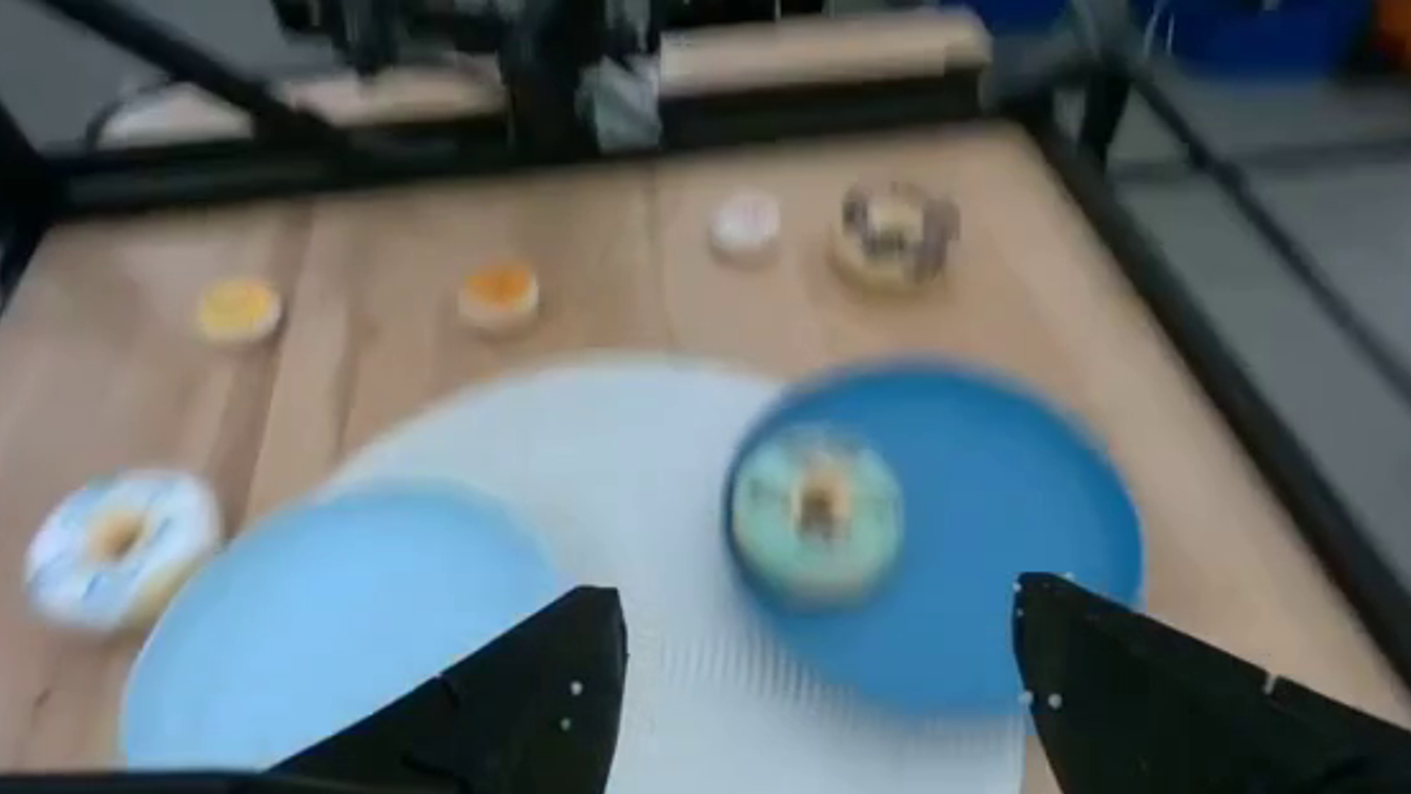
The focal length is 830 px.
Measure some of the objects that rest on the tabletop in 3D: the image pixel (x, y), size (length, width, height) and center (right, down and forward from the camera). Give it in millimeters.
1. small white round object: [110, 557], [83, 79, 26], [-283, 76, 412] mm

